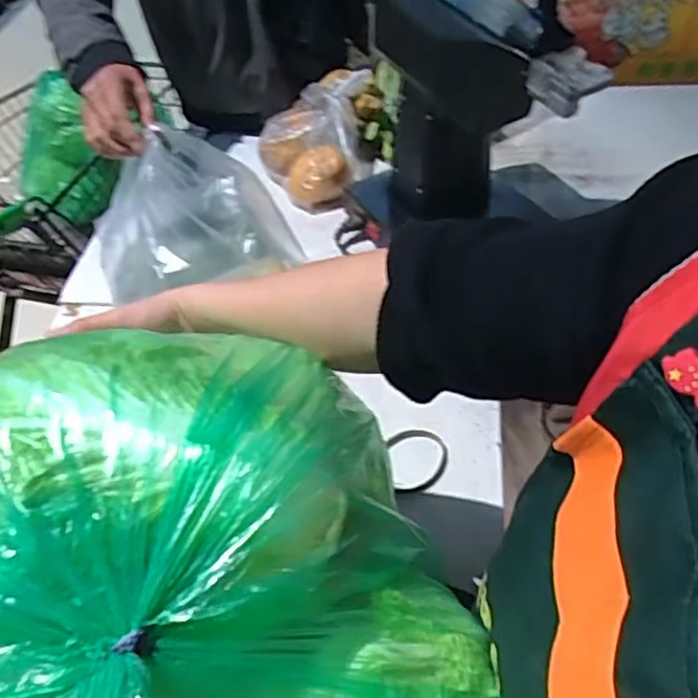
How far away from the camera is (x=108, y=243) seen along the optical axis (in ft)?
2.68

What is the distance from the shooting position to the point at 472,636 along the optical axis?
1.167 ft

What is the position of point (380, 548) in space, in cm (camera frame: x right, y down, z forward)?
(1.6, 10.6, 36.0)

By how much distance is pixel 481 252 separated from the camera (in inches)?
16.44

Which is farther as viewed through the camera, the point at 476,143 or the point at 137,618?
the point at 476,143

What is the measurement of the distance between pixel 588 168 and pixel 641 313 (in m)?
0.90

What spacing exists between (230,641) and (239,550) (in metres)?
0.04

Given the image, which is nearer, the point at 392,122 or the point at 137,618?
the point at 137,618

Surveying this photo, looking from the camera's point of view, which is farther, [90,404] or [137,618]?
[90,404]

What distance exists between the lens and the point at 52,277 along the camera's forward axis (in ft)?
4.59

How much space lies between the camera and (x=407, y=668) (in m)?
0.33

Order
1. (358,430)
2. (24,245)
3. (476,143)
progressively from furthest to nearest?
(24,245) → (476,143) → (358,430)

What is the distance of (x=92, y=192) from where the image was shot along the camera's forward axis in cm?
125.0

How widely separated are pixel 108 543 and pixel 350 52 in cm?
112.2

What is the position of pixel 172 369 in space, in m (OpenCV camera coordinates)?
(-0.101, 0.012, 0.377)

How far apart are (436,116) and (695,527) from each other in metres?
0.69

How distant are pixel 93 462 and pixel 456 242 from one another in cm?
25.5

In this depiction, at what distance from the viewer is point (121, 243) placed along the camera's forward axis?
81.8cm

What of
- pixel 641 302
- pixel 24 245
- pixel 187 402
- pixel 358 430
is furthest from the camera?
pixel 24 245

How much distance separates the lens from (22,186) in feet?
4.38

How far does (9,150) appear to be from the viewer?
1.48 metres

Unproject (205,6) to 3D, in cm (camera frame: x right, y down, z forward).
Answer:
(-22.5, -53.8, 103.1)

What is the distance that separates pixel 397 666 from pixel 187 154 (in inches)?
24.85
